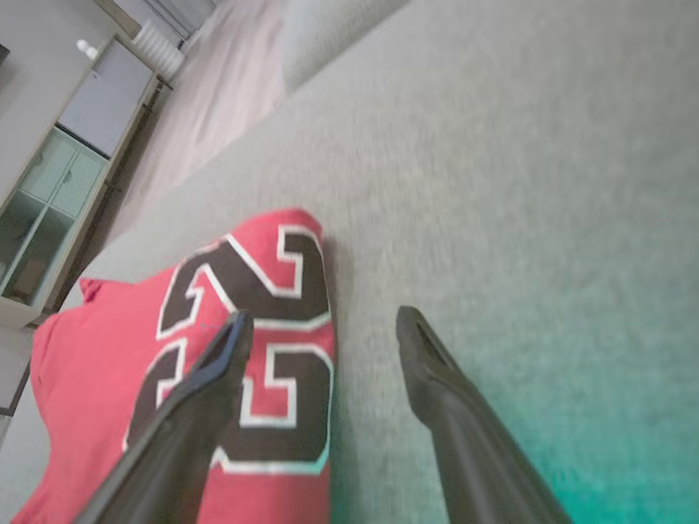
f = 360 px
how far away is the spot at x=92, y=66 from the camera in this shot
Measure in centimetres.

Approximately 214 cm.

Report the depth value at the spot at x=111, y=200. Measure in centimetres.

It's roughly 227 cm from the lens.

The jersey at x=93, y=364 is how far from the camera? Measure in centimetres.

It's about 16 cm away.

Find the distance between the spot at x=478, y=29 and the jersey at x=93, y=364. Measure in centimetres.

Roughly 24 cm.

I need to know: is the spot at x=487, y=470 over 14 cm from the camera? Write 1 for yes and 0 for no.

0

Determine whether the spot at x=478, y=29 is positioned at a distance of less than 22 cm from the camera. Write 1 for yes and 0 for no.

1

